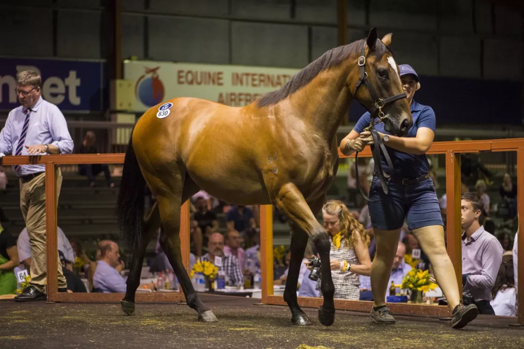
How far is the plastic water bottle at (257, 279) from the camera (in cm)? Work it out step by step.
Endpoints: (258, 270), (258, 289)
Physical size: about 24.0 cm
Apparent size = 289 - 270 = 19 px
Focal length: about 1530 px
Distance = focal length * physical size / apparent size = 1530 * 24.0 / 19 = 1932.6 cm
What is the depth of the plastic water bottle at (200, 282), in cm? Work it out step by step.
Endpoints: (200, 273), (201, 291)
Physical size: about 22.0 cm
Apparent size = sqrt((201 - 200)^2 + (291 - 273)^2) = 18 px
Distance = focal length * physical size / apparent size = 1530 * 22.0 / 18 = 1870.0 cm
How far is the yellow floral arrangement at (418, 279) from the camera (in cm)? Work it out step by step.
Endpoints: (401, 282), (436, 286)
Physical size: about 29.3 cm
Apparent size = sqrt((436 - 401)^2 + (286 - 282)^2) = 35 px
Distance = focal length * physical size / apparent size = 1530 * 29.3 / 35 = 1280.8 cm
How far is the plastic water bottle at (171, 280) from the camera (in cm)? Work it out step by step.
Endpoints: (170, 269), (173, 289)
Physical size: about 23.4 cm
Apparent size = sqrt((173 - 170)^2 + (289 - 269)^2) = 20 px
Distance = focal length * physical size / apparent size = 1530 * 23.4 / 20 = 1790.1 cm
